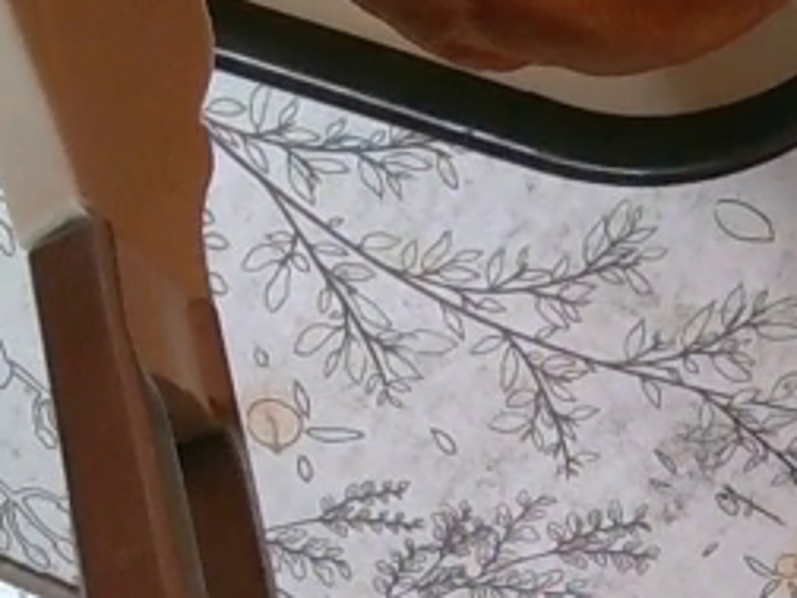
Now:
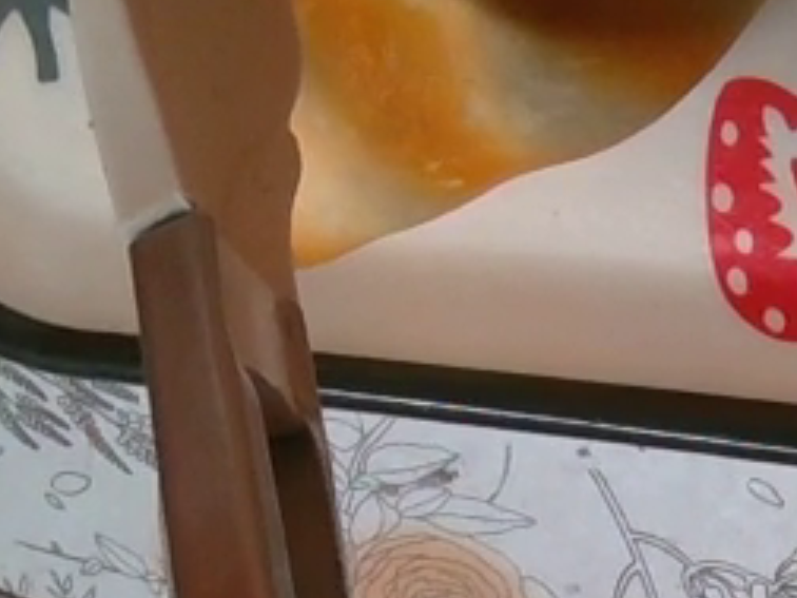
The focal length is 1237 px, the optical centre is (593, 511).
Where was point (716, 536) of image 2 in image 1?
hidden
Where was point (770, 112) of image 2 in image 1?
out of view
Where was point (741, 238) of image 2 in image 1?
out of view
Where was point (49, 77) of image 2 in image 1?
out of view
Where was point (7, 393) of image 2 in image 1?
out of view
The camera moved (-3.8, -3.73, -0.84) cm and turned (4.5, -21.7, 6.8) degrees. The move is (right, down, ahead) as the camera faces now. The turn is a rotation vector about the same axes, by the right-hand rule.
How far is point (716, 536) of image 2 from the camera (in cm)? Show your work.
Match in image 1: hidden, so can't triangulate
Depth by eye ~ 20.7 cm
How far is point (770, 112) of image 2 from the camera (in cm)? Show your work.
Match in image 1: out of view, so can't triangulate
Depth by eye ~ 16.9 cm
